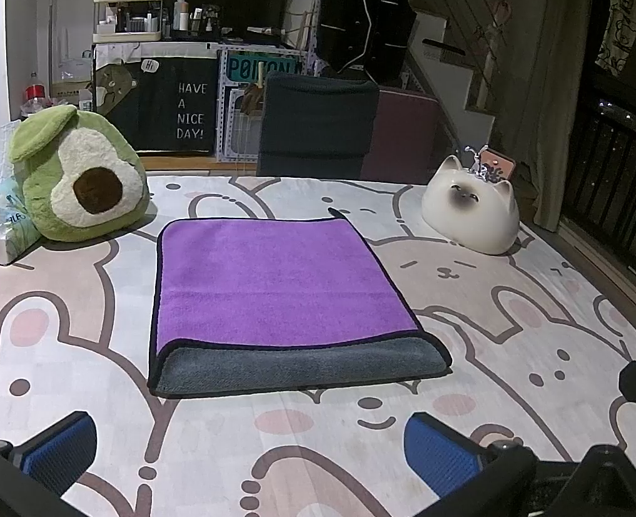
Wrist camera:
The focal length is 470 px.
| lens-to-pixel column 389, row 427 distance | 1.3 feet |
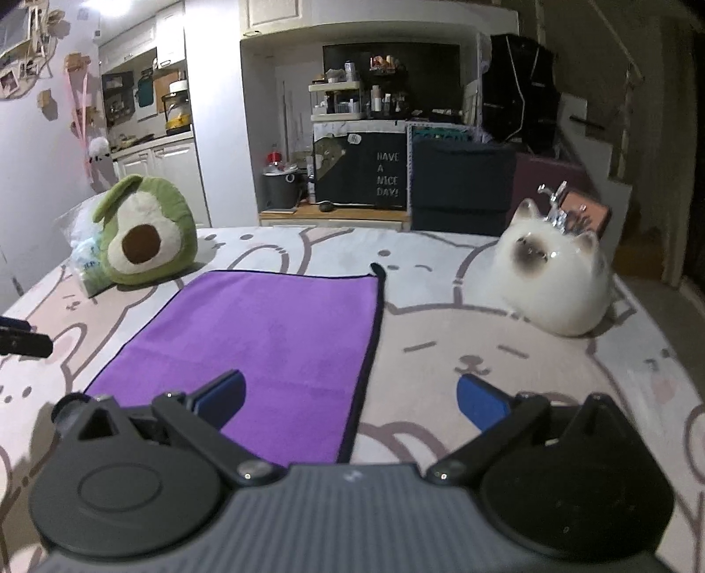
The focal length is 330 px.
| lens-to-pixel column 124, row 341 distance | 1.1 feet |
